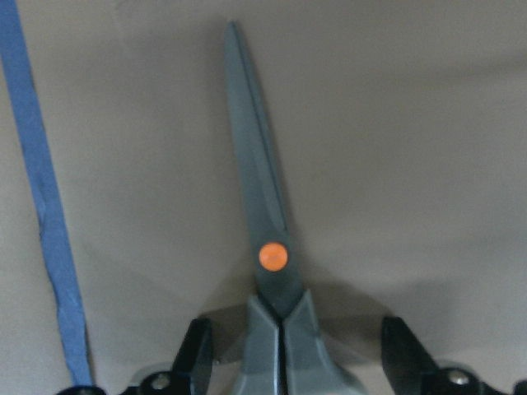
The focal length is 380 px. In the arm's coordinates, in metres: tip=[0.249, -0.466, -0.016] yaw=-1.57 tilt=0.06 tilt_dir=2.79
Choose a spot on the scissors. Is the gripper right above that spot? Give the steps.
Scissors: at (286, 361)
Spot straight below the gripper: (295, 335)
Error right in the image: about -0.005 m
Error up in the image: about 0.002 m
Image right, in the arm's axes = (cos(yaw), sin(yaw)) = (cos(-1.57), sin(-1.57)) = (0.001, -1.000)
Image up, in the arm's axes = (-sin(yaw), cos(yaw)) = (1.000, 0.001)
Move = error right * image right + error up * image up = -0.005 * (0.001, -1.000) + 0.002 * (1.000, 0.001) = (0.002, 0.005) m
Goal = tip + move = (0.249, -0.466) + (0.002, 0.005) = (0.251, -0.461) m
Distance to move = sqrt(0.002^2 + 0.005^2) = 0.005 m
Lined up (within 0.02 m)? 0.005 < 0.02, so yes
